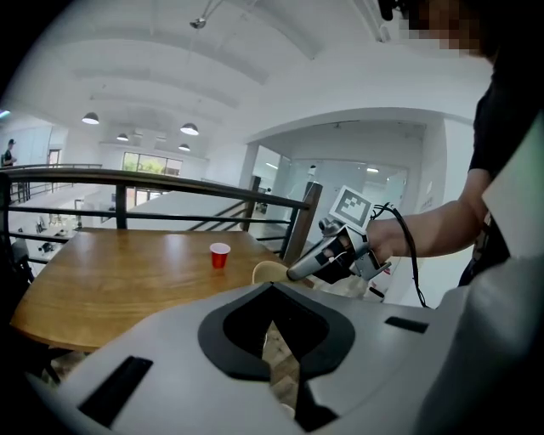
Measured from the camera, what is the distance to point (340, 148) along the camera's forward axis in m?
2.77

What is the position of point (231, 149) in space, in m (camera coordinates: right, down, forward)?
(-1.276, -2.306, 3.762)

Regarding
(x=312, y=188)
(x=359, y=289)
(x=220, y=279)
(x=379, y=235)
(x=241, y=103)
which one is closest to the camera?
(x=379, y=235)

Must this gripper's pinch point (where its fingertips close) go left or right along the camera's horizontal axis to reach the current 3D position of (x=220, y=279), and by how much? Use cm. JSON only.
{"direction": "left", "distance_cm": 17.8}

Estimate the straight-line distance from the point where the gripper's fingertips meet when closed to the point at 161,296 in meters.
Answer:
0.36

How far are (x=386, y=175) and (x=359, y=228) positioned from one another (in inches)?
126.43

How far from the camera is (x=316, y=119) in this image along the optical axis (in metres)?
1.37

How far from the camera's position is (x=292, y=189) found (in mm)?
4096

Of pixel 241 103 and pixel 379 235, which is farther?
pixel 241 103

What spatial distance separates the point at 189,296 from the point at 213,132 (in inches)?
240.62

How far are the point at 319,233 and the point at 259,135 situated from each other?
2779 mm

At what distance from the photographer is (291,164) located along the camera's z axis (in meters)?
4.18

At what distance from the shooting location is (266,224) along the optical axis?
3.96 m

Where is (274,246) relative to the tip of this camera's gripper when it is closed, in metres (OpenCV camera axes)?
(0.068, 0.481, 2.435)

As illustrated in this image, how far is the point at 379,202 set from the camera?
2.28 m

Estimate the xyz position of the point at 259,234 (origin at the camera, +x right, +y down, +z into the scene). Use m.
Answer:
(-0.272, 0.329, 3.025)

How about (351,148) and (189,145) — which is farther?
(189,145)

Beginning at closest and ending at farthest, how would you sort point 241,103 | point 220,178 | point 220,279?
point 220,279 → point 241,103 → point 220,178

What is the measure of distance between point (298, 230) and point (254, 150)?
9.171 feet

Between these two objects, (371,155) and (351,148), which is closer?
(371,155)

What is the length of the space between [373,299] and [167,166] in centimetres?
806.1

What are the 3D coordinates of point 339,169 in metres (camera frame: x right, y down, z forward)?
(1.754, -1.306, 2.956)

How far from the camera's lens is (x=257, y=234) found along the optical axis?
2.91m

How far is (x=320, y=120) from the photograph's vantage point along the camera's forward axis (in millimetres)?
1371

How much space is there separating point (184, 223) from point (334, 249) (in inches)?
87.66

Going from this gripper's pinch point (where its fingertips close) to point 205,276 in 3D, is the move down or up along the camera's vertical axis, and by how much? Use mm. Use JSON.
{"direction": "down", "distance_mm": 135}

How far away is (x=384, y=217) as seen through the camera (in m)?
2.19
